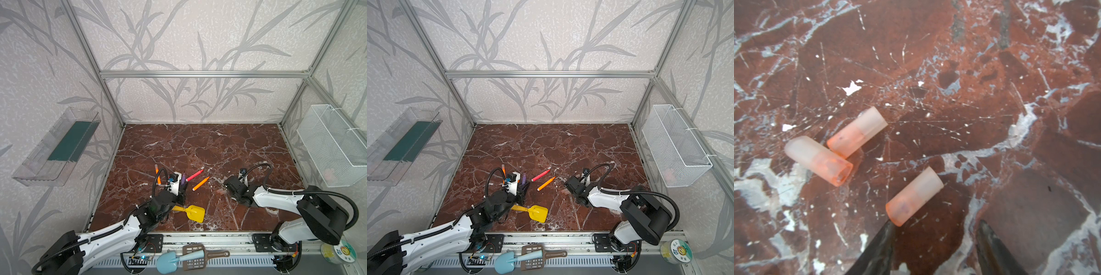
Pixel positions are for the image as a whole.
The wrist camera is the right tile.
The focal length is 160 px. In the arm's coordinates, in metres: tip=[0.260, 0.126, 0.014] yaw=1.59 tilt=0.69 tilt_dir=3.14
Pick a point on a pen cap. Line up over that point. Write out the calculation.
Pen cap: at (913, 196)
Going straight down, the gripper lands at: (931, 222)
Gap right in the image ≈ -0.012 m
Gap up in the image ≈ 0.016 m
Image right, in the arm's axes = (cos(yaw), sin(yaw)) = (cos(1.59), sin(1.59)) = (-0.019, 1.000)
Image up, in the arm's axes = (-sin(yaw), cos(yaw)) = (-1.000, -0.019)
Move = gap right × image right + gap up × image up = -0.012 × (-0.019, 1.000) + 0.016 × (-1.000, -0.019) = (-0.016, -0.012) m
Target = tip + move = (0.260, 0.126) + (-0.016, -0.012) = (0.244, 0.114) m
Distance to move = √((-0.016)² + (-0.012)²) = 0.02000 m
Already lined up (within 0.02 m)? 0.02000 ≥ 0.02, so no
